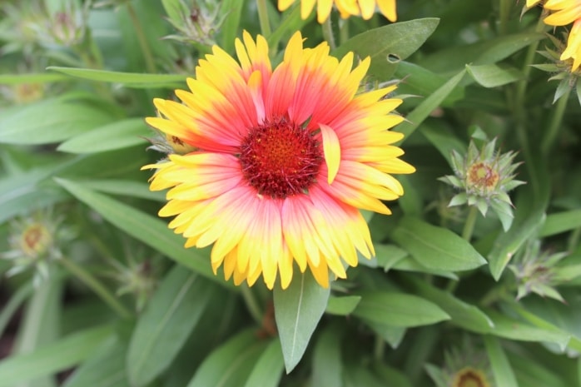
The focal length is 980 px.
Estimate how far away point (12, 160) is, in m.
0.400
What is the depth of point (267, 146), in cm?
29.3
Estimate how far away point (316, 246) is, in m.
0.266
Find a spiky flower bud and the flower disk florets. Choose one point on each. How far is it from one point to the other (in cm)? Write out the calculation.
Spiky flower bud: at (484, 180), depth ≈ 28.3 cm
Flower disk florets: at (280, 159), depth ≈ 29.4 cm
Gap in the image plane ≈ 6.0 cm
Depth gap = 29.4 - 28.3 = 1.1 cm
Total distance = √(gap in the image plane² + depth gap²) = √(6.0² + 1.1²) = 6.1 cm
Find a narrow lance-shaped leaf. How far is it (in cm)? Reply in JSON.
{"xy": [143, 228], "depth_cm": 31.7}
